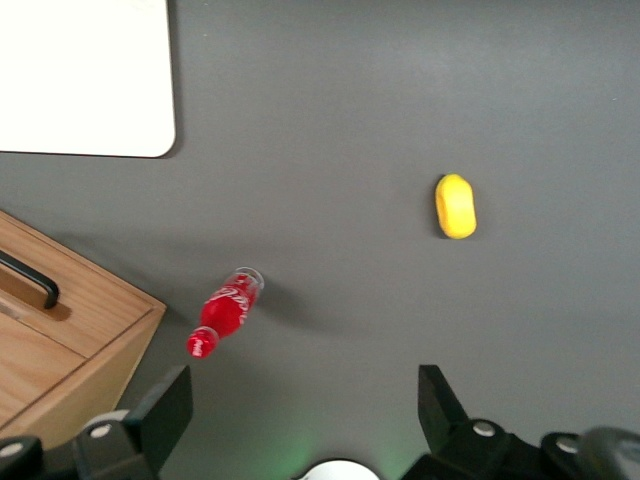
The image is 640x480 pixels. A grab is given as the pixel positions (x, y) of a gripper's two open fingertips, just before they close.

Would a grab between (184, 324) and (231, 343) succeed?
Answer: Yes

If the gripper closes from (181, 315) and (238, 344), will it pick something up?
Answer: Yes

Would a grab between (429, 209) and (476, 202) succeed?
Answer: Yes

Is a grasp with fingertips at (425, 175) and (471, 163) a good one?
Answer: No

